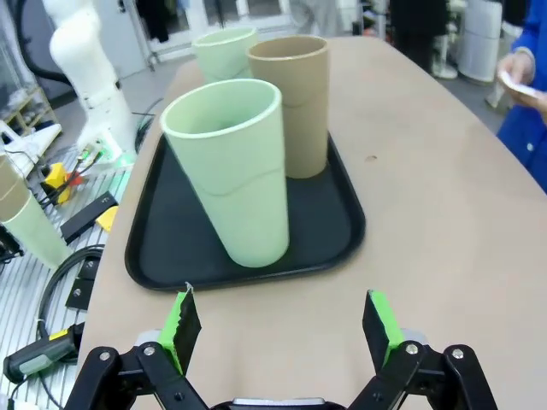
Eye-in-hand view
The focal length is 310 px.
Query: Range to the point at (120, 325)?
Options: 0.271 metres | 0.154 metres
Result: 0.271 metres
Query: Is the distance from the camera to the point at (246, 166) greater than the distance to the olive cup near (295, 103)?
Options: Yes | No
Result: No
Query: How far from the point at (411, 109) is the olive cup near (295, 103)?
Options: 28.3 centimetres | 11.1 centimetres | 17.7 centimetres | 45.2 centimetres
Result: 28.3 centimetres
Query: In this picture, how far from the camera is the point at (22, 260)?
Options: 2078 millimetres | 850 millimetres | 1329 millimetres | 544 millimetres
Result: 544 millimetres
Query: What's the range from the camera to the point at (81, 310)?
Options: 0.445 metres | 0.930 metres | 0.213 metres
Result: 0.445 metres
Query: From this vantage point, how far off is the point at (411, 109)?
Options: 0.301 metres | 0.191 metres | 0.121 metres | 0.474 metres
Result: 0.474 metres
